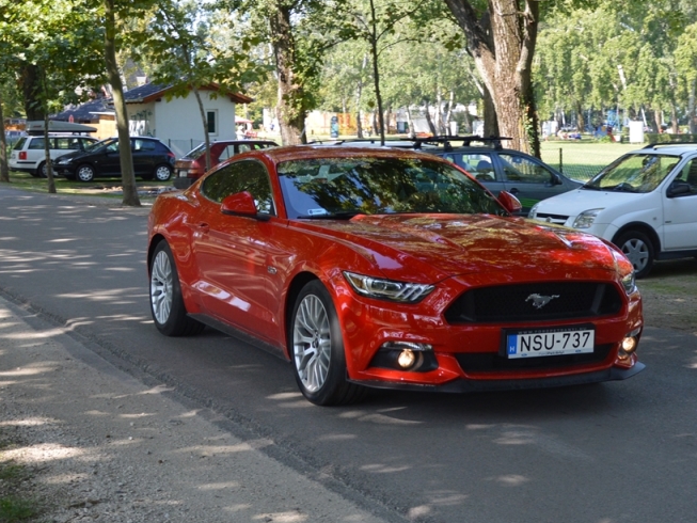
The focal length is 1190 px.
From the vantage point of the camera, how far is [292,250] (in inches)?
302

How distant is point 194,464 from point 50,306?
5987mm

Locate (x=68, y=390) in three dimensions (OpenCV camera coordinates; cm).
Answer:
(-182, 84, 804)

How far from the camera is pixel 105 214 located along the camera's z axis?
83.9 ft

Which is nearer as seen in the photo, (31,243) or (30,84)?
(31,243)

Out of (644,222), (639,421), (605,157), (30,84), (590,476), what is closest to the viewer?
(590,476)

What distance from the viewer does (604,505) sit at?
5340mm

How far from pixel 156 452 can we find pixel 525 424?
6.82 ft

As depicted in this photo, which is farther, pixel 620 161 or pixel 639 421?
pixel 620 161

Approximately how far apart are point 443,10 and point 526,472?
3364 centimetres

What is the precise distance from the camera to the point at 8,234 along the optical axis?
66.0 ft

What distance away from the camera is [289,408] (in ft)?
24.2

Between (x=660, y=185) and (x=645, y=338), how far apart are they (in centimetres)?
538

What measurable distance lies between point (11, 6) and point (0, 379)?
67.3 ft

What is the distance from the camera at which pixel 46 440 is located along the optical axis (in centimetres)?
677

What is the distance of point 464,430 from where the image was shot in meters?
6.79

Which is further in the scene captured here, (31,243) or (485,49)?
(485,49)

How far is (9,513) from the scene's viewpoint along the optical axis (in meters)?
5.46

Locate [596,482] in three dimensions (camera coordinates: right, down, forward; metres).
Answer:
(1.19, 1.06, 5.69)

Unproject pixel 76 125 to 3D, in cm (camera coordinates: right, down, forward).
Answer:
(-1524, -768, 6836)

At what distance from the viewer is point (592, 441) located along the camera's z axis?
6.47 meters

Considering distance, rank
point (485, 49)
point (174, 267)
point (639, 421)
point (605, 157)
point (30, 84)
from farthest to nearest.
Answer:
point (605, 157)
point (30, 84)
point (485, 49)
point (174, 267)
point (639, 421)

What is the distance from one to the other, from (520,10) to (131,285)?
13.3m
